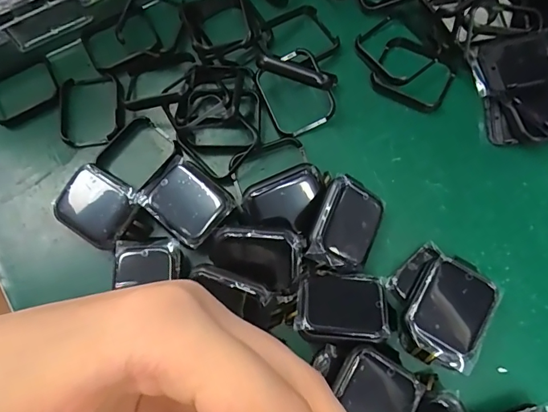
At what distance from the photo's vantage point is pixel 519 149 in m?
0.241

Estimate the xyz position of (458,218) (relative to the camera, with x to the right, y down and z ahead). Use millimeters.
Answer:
(100, 7, 238)

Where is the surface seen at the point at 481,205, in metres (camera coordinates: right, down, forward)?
(0.113, 0.000, 0.239)

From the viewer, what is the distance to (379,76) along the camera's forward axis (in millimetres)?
257

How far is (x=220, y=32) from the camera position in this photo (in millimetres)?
284

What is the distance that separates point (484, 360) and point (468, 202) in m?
0.081

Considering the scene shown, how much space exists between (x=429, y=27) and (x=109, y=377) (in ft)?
0.842

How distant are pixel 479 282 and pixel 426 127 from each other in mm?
92

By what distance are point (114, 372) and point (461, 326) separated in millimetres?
164

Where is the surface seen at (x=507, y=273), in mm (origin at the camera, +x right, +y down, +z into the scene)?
(121, 35, 228)

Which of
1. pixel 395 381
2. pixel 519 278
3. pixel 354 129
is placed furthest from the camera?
pixel 354 129

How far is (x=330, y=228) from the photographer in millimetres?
215

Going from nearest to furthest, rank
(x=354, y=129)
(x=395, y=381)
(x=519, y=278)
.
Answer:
(x=395, y=381) → (x=519, y=278) → (x=354, y=129)

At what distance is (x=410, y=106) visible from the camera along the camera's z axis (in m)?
0.256

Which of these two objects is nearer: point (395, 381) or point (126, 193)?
point (395, 381)

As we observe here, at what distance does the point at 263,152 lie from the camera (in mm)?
253

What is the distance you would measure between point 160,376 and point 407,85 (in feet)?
0.702

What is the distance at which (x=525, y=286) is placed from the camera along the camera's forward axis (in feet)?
0.743

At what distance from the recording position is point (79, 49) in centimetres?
28.2

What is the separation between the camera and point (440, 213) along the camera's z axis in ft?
0.782

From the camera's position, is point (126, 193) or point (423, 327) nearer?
point (423, 327)

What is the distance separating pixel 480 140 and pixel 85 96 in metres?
0.237

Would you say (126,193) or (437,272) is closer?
(437,272)
